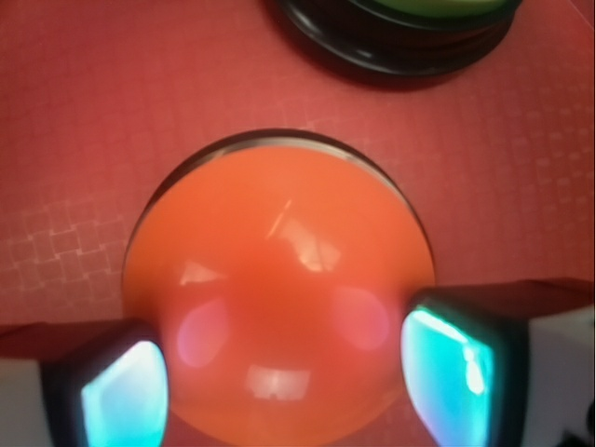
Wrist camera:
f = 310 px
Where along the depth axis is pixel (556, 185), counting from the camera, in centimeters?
10.1 cm
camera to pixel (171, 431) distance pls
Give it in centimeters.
10.1 cm
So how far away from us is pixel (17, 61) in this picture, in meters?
0.092 m
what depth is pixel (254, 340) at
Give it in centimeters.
6.9 cm
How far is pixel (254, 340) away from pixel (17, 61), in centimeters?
11.9 cm
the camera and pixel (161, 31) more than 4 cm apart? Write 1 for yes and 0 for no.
1
